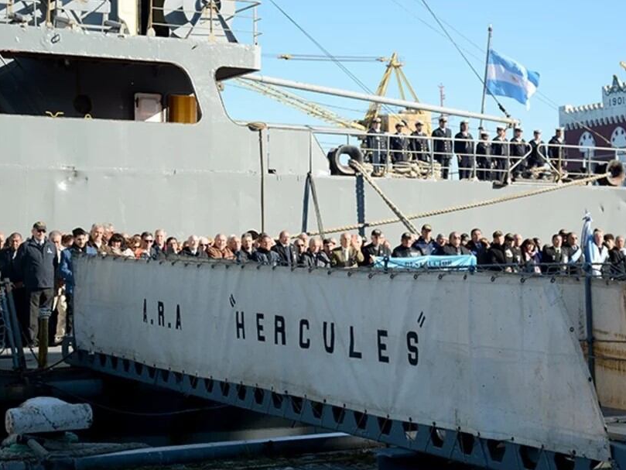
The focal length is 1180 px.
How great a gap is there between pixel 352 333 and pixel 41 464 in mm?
3352

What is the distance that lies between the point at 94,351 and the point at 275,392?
157 inches

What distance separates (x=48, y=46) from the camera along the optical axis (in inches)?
660

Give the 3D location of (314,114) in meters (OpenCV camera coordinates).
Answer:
(0.03, -2.45, 24.05)

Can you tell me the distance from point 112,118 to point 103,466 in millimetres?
9334

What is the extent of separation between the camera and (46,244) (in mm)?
14193

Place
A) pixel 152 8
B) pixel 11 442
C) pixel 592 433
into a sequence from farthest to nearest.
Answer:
pixel 152 8 > pixel 11 442 > pixel 592 433

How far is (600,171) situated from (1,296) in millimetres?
14221

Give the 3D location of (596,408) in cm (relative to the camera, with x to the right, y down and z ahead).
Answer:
(160, 98, 662)

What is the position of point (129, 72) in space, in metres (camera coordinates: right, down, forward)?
(-2.92, -2.59, 18.86)

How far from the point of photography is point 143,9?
763 inches

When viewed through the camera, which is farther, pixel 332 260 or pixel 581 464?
pixel 332 260

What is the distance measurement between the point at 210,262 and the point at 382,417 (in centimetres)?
301

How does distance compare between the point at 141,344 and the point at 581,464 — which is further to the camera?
the point at 141,344

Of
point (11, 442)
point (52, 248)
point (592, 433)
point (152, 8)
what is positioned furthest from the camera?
point (152, 8)

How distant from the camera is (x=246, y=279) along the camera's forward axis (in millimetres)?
10090

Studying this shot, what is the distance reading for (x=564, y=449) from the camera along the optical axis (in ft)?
22.4

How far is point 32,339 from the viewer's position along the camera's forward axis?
46.8ft

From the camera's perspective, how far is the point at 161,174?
57.7 feet

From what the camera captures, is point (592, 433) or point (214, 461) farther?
point (214, 461)

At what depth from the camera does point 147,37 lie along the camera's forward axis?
17471 millimetres

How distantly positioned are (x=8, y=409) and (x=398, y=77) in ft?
65.7

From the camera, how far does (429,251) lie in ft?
56.2
